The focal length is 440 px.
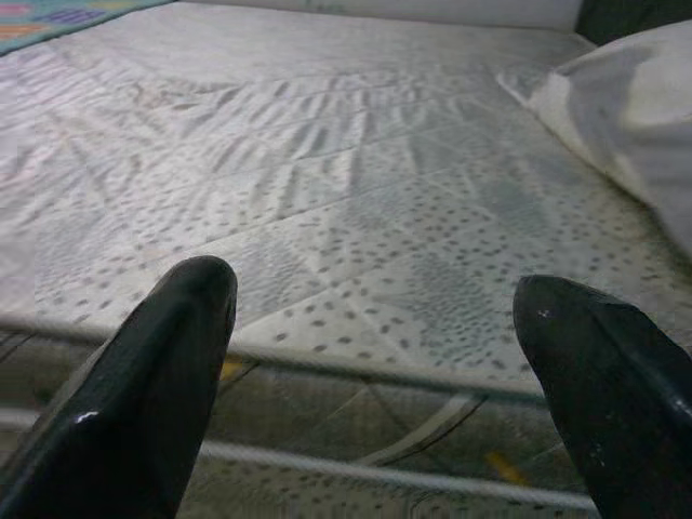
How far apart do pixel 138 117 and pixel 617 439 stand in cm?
66.0

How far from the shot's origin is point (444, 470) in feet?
0.935

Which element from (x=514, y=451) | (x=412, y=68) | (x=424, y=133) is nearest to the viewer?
(x=514, y=451)

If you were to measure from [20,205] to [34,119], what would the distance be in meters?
0.241

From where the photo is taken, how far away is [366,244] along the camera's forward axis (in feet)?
1.258

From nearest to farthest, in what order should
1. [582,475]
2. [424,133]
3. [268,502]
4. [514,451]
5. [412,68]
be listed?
[582,475], [514,451], [268,502], [424,133], [412,68]

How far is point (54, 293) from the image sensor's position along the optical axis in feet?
1.029

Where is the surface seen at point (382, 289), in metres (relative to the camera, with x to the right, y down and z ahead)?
(0.024, 0.023, 0.338)

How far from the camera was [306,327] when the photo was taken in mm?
302

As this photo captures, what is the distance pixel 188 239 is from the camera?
14.70 inches

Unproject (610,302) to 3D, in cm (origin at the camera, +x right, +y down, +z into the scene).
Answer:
(4.6, 0.8, 7.9)

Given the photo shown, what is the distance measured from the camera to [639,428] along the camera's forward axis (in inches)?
2.46

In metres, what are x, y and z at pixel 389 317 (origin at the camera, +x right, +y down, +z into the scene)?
(0.028, 0.041, 0.315)

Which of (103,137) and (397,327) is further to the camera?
(103,137)

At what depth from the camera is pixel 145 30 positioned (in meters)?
1.032

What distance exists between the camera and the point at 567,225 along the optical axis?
1.457 feet

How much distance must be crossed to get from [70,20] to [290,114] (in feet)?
2.601

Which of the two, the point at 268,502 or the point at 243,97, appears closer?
the point at 268,502

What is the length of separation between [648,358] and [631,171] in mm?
449

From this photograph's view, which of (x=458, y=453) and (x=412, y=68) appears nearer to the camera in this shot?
(x=458, y=453)

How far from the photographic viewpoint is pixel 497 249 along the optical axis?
1.296 ft

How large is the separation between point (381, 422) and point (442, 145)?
409 millimetres

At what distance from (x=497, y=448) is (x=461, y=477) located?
0.108ft
